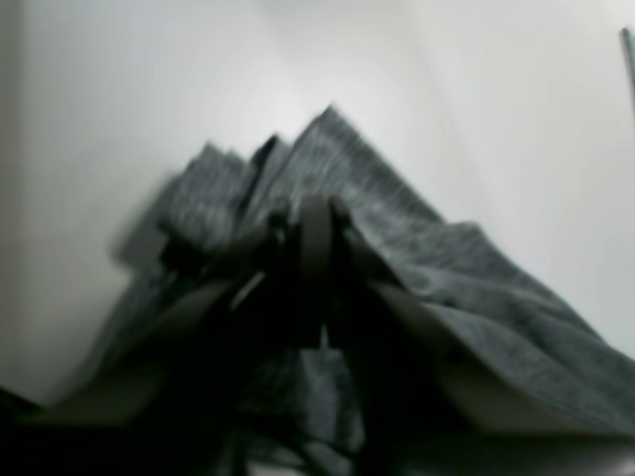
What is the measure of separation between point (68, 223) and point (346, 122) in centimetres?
13.4

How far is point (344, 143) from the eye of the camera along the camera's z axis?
0.185 meters

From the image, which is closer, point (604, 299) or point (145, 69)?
point (145, 69)

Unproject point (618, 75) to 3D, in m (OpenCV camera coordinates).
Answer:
(0.263, -0.143, 0.324)

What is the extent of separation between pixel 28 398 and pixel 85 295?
0.038 meters

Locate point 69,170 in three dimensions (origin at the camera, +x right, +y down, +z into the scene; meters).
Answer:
(-0.095, -0.026, 0.133)

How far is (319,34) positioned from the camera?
7.64 inches

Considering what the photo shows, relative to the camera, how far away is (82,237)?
0.430 ft

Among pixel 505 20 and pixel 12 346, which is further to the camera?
pixel 505 20

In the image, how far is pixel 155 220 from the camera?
14.3 cm

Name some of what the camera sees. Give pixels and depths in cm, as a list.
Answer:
- table [102,98]: 14.2 cm

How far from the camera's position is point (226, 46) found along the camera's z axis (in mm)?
170

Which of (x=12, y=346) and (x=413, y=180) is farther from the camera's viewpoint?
(x=413, y=180)

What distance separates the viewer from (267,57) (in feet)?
0.586

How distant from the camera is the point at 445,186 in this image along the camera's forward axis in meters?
0.215

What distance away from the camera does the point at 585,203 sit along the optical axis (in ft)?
0.899

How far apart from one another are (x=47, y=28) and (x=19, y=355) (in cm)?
12.6

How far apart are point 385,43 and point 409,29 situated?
0.024 meters
